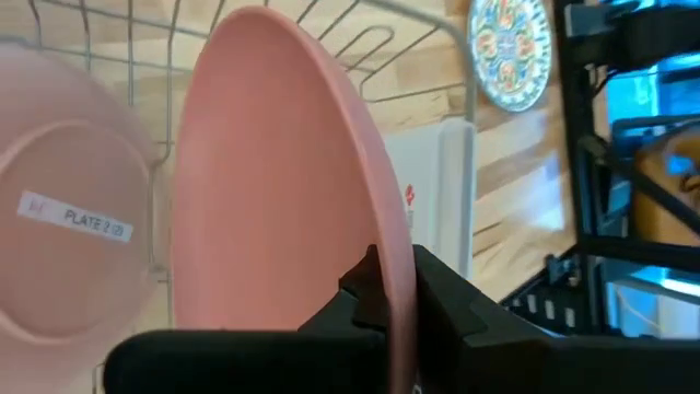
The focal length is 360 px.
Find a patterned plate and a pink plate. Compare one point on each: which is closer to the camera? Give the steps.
Patterned plate: pixel (509, 25), depth ≈ 54.7 cm
Pink plate: pixel (77, 153), depth ≈ 26.6 cm
Depths: 26.6 < 54.7
Closer to the camera: pink plate
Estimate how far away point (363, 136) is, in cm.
8.6
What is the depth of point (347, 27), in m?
0.400
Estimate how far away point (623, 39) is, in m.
0.557
